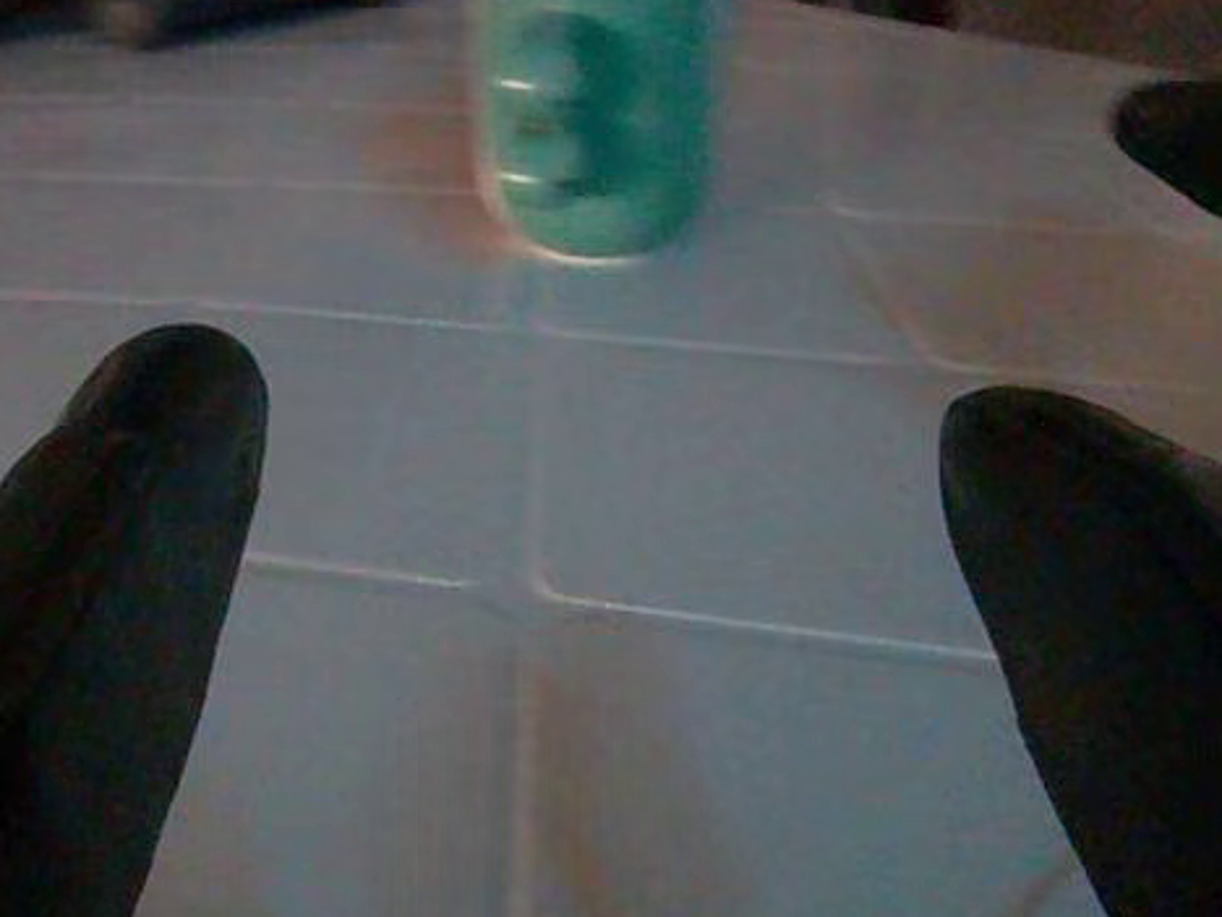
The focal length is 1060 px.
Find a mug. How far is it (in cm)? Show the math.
Pixel: (594, 92)
Opposite edges: (477, 80), (715, 106)
Apparent size = sqrt((715 - 477)^2 + (106 - 80)^2) = 239 px
Actual size ≈ 7.1 cm
Distance from the camera = focal length * actual size / apparent size = 1060 * 7.1 / 239 = 31.5 cm
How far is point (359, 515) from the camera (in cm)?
22.7
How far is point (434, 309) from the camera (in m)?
0.310
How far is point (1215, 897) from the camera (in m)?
0.065
